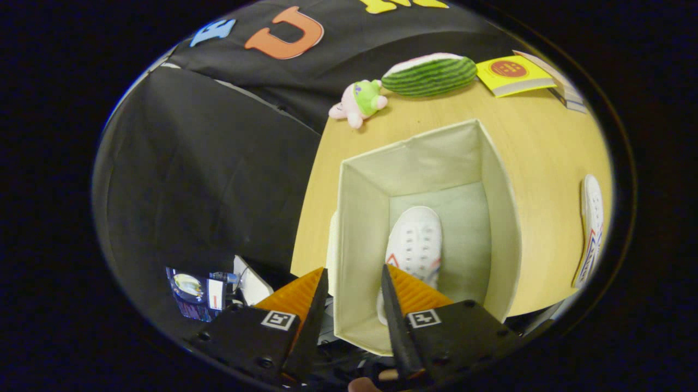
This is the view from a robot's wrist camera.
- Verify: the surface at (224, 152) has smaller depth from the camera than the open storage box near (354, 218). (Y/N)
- N
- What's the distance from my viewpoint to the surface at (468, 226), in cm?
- 22.9 cm
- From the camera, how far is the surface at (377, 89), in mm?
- 424 mm
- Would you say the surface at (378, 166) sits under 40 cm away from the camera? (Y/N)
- Y
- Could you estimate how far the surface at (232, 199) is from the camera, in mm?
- 742 mm
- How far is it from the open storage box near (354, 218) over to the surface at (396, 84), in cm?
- 43.3 cm
